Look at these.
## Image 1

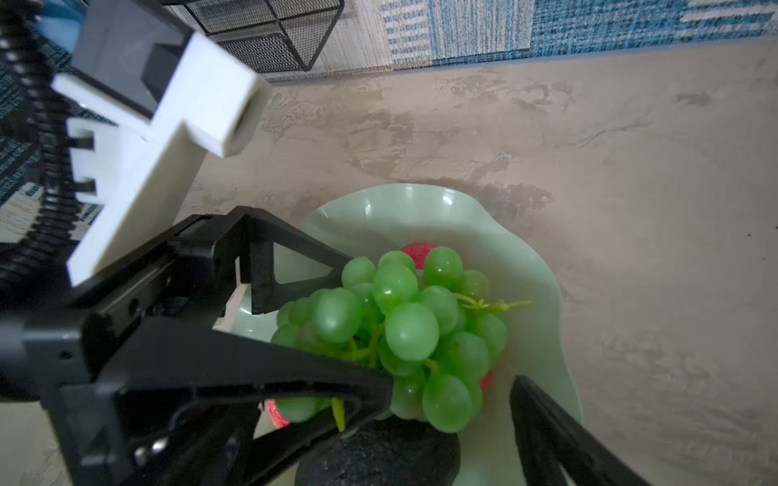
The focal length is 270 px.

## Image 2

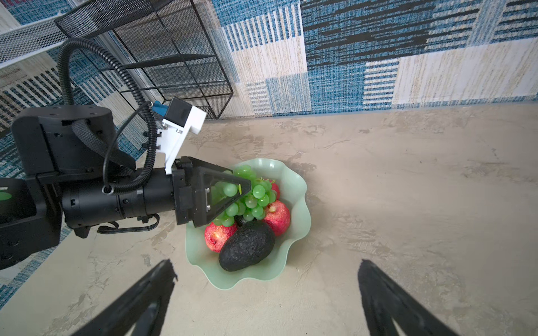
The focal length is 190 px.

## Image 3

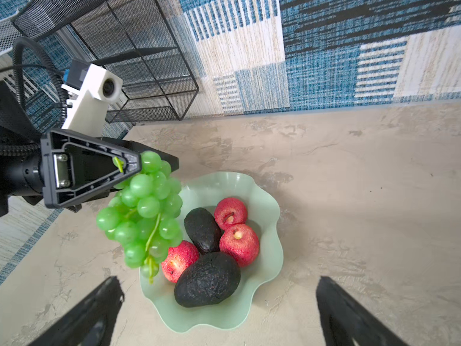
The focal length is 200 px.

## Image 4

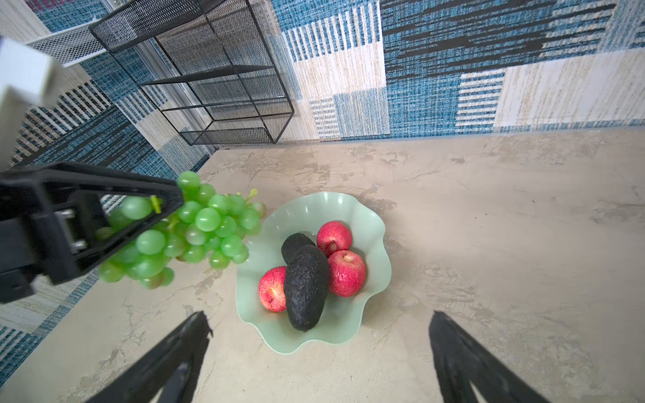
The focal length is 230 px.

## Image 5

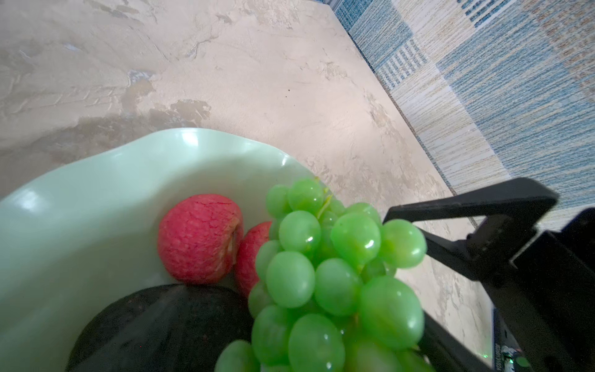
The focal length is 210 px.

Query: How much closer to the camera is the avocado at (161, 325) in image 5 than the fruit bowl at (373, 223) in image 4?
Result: 24.9 cm.
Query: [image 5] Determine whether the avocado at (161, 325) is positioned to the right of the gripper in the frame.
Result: No.
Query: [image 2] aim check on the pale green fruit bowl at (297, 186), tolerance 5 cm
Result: No.
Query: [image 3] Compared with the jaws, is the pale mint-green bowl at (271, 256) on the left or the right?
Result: Right.
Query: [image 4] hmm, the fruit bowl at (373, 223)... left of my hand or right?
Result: Right.
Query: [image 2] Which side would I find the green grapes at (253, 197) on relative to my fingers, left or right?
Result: Left.
